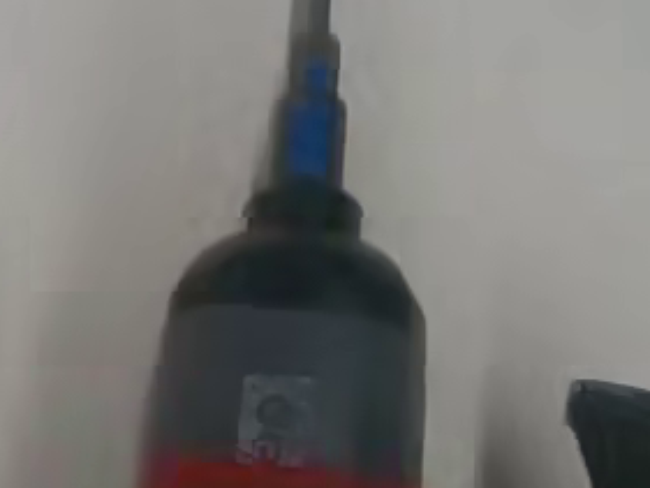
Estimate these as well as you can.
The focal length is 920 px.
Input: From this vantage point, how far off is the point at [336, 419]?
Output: 9.7 cm
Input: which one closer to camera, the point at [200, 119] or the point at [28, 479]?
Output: The point at [28, 479]
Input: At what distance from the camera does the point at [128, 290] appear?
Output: 13.7 cm
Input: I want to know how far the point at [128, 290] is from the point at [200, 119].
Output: 3.2 cm
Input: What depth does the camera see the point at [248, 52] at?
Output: 15.5 cm
